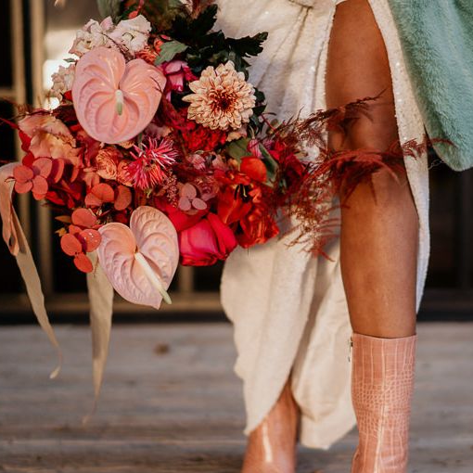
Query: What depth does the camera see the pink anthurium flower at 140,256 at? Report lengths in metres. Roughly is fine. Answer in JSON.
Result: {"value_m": 1.6}
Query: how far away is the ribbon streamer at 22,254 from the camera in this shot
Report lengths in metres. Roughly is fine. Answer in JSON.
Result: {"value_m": 1.7}
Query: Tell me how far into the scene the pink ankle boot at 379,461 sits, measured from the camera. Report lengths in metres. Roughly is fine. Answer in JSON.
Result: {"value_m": 1.7}
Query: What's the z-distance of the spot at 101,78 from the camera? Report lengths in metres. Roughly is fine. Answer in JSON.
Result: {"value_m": 1.6}
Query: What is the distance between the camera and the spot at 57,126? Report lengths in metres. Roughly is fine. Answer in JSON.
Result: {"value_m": 1.6}
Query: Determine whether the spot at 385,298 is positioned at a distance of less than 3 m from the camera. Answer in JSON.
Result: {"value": true}
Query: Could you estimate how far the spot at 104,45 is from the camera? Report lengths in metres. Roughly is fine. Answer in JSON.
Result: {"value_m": 1.6}
